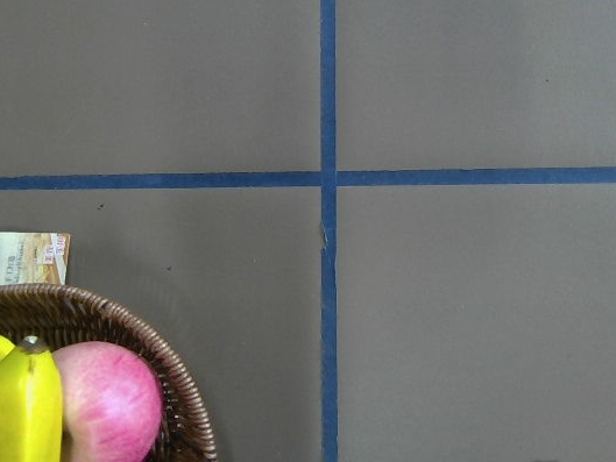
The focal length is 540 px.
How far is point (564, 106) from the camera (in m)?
0.342
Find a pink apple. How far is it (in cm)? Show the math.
Position in the image: (106, 405)
Opposite edges: (64, 409), (161, 395)
Span in pixels = √((161 − 64)² + (409 − 395)²) = 98 px
Real span ≈ 5.5 cm
Distance = focal length × real span / span in pixels = 540 × 5.5 / 98 = 30.3 cm
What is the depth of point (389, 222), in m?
0.353
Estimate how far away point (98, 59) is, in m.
0.380
